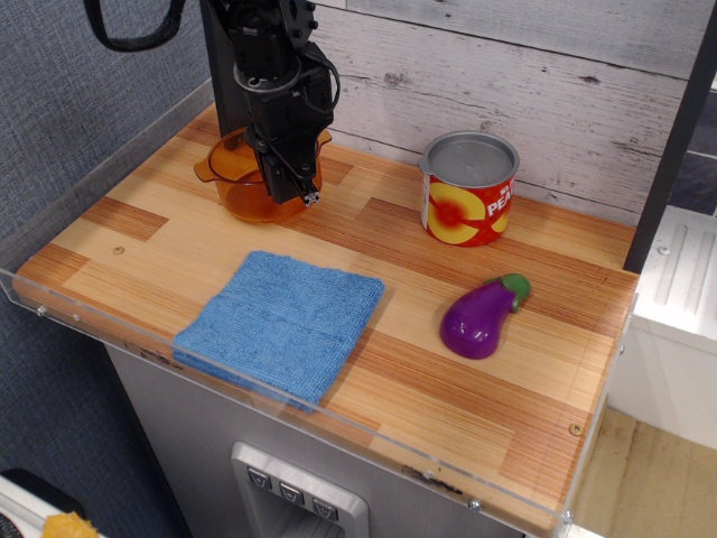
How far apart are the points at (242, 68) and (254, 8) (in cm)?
3.5
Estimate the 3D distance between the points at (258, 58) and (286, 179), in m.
0.089
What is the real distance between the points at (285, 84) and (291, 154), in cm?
4.5
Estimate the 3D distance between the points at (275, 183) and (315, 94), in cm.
6.6
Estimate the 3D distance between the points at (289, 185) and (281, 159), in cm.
3.4
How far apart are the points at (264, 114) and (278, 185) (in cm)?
5.4
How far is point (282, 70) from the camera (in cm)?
39.2
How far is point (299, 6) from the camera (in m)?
0.374
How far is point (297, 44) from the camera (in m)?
0.383
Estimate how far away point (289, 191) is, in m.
0.476
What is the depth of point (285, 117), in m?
0.422
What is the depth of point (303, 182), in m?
0.427
